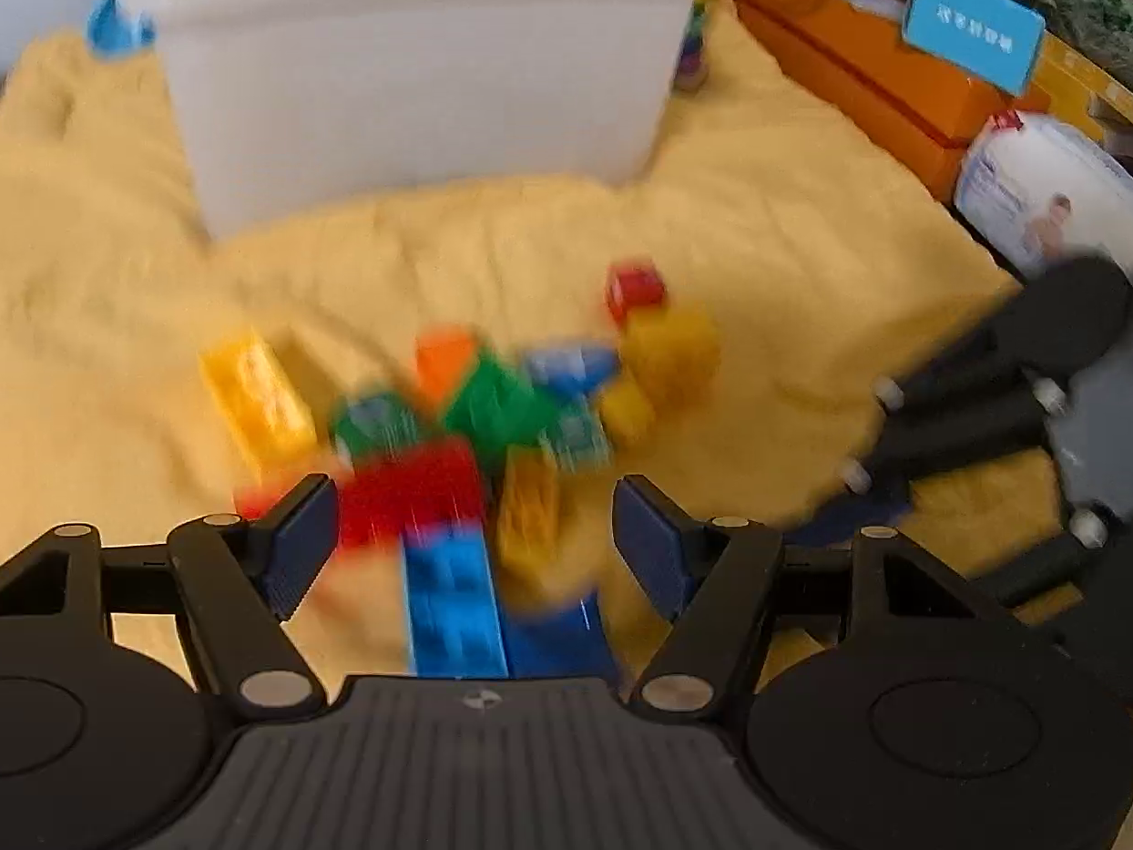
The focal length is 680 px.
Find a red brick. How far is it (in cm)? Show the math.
Position in the image: (408, 495)
Opposite edges: (399, 453), (415, 532)
Apparent size = √((415 − 399)² + (532 − 453)²) = 81 px
Actual size ≈ 2.3 cm
Distance = focal length × actual size ÷ apparent size = 680 × 2.3 ÷ 81 = 19.3 cm
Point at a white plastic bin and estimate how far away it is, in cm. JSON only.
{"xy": [413, 53], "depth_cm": 25.7}
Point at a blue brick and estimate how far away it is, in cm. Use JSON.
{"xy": [454, 599], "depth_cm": 17.4}
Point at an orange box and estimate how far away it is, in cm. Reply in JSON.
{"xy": [859, 71], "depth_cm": 42.2}
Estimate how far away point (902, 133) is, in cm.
39.5
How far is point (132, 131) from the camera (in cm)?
35.9
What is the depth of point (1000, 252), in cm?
35.8
